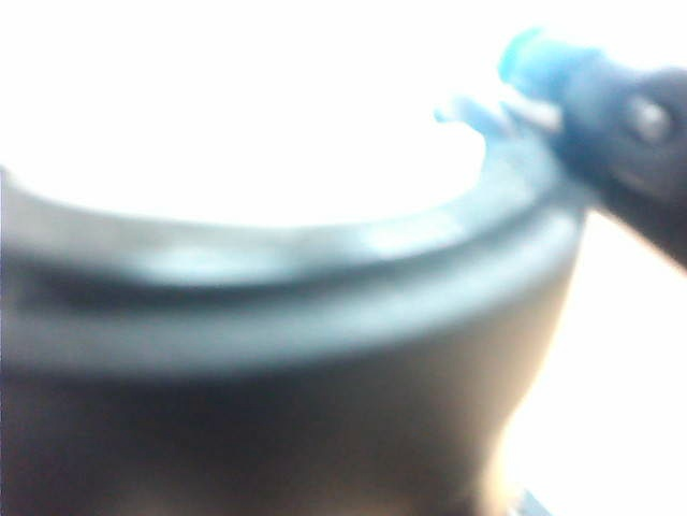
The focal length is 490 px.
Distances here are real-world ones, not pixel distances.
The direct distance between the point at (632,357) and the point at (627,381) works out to 2.5cm.
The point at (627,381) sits 29.6cm from the camera.
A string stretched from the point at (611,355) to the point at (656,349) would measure 3.3cm.
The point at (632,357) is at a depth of 31.4cm.
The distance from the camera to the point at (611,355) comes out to 31.6cm.
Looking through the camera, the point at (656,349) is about 32.1cm away.
